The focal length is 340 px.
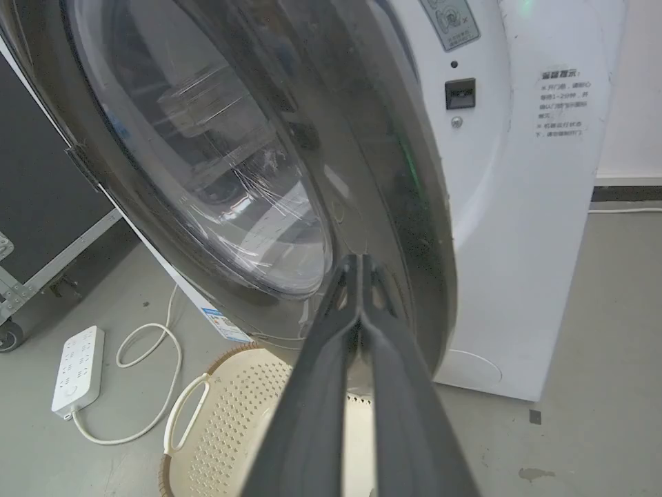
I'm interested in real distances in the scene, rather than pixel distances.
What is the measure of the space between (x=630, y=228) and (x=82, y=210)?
1.46 meters

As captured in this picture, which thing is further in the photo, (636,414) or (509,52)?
(636,414)

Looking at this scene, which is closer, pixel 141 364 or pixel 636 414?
pixel 636 414

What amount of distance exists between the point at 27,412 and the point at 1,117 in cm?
73.1

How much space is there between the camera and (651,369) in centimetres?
48.6

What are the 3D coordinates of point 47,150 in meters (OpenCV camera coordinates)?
(-0.793, -0.275, 0.956)

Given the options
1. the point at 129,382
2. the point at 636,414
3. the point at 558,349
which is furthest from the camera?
the point at 129,382

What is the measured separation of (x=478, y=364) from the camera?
18.24 inches

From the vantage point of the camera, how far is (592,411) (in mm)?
475

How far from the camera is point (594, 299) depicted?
603 mm

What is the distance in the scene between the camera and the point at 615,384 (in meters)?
0.49

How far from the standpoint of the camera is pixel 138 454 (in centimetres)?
64.5

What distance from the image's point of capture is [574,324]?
58.0cm

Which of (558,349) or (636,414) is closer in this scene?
(636,414)

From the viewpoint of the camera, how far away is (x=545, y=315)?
35.2 centimetres

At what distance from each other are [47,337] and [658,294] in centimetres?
151.8

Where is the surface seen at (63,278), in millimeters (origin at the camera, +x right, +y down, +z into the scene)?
(-816, 91, 1051)

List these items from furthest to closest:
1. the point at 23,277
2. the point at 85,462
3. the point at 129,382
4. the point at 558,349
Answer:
the point at 23,277
the point at 129,382
the point at 85,462
the point at 558,349

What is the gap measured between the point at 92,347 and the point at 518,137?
40.82 inches

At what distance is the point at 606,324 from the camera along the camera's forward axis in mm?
561

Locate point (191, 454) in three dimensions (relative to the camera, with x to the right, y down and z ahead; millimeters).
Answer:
(-201, 297, 492)

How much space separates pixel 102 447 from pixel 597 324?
973mm

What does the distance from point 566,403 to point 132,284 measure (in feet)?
3.86
